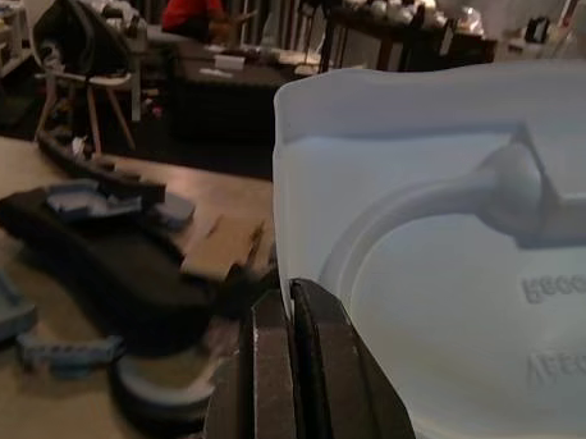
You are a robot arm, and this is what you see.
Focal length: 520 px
Prompt: Please tell me the depth of the tray at <481, 298> as seen from the camera.
Options: 26.2 centimetres | 13.0 centimetres | 53.0 centimetres | 6.4 centimetres
Response: 13.0 centimetres

Prompt: If you measured from the camera, would pixel <132, 424> or pixel <268, 421> be closer?
Options: pixel <132, 424> | pixel <268, 421>
Response: pixel <268, 421>

Prompt: Please report the distance between the lens and pixel <403, 211>.
Options: 3.0 centimetres | 6.4 centimetres | 13.9 centimetres
Response: 13.9 centimetres

Prompt: Which has the larger depth value, pixel <56, 425> or pixel <351, 382>?
Options: pixel <56, 425> | pixel <351, 382>
Response: pixel <56, 425>

Prompt: Tell me how far into the scene pixel <499, 382> sits, measured from the camera.
Options: 12.0 centimetres | 8.0 centimetres
Response: 12.0 centimetres

